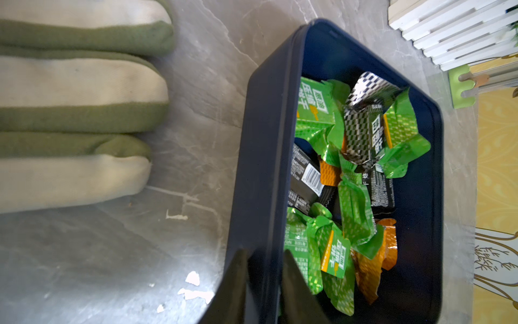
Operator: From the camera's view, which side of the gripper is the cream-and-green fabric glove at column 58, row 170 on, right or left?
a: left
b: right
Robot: a
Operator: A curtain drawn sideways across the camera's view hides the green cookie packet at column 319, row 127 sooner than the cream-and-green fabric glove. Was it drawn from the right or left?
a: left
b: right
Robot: b
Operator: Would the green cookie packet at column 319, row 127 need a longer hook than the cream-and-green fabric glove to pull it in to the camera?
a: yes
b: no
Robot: a
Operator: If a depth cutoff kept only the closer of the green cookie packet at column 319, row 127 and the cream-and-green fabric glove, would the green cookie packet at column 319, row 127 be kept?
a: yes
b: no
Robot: b
